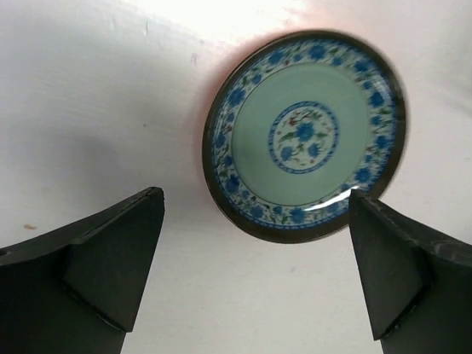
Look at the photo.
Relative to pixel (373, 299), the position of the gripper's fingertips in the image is higher.
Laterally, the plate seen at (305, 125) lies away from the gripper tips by 3.2 centimeters to the right.
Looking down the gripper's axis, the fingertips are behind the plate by 8.4 centimeters.
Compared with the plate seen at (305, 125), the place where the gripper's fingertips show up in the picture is lower.
